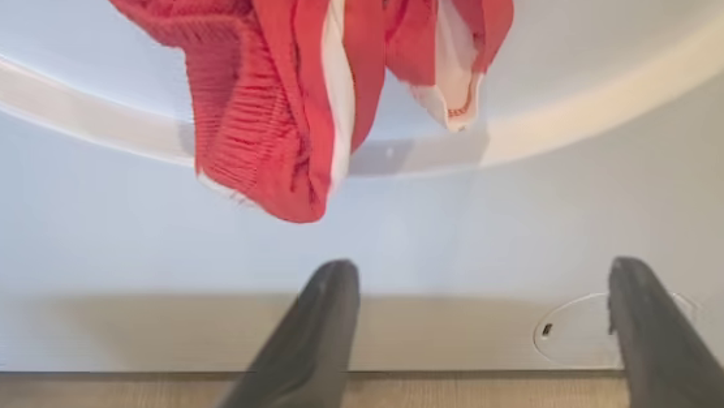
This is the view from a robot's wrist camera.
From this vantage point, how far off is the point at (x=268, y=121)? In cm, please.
23.0 centimeters

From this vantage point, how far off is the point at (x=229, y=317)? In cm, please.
41.8 centimeters

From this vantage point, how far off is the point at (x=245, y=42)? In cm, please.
22.5 centimeters

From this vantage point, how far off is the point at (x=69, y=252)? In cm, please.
37.3 centimeters

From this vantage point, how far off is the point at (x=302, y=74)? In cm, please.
22.7 centimeters

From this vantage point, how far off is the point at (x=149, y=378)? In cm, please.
50.4 centimeters

